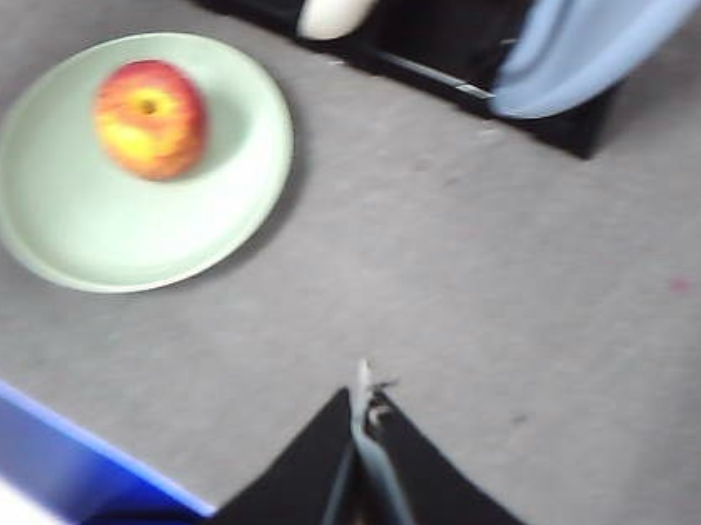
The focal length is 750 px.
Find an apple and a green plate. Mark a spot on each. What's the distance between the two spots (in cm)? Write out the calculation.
Apple: pixel (151, 119), depth ≈ 46.1 cm
Green plate: pixel (94, 227), depth ≈ 50.0 cm
Gap across the image ≈ 8.1 cm
Depth gap = 50.0 − 46.1 = 3.9 cm
Straight-line distance = √(gap across the image² + depth gap²) = √(8.1² + 3.9²) = 9.0 cm
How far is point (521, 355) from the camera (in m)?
0.460
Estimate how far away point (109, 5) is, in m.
0.583
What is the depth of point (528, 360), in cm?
45.9
